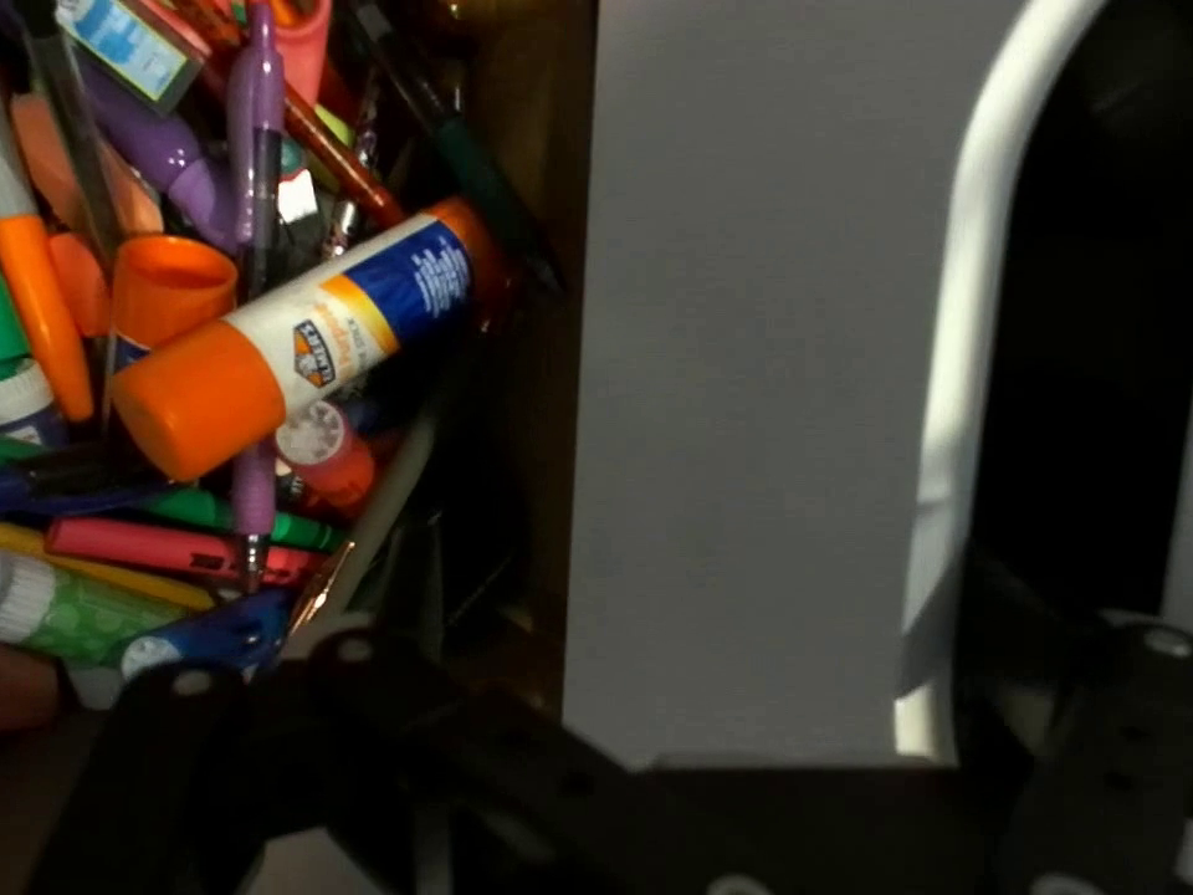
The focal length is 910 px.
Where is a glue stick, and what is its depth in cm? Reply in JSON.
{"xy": [205, 395], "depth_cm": 19.0}
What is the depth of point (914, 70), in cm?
14.4
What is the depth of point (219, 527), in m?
0.238
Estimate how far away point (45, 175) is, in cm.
21.6
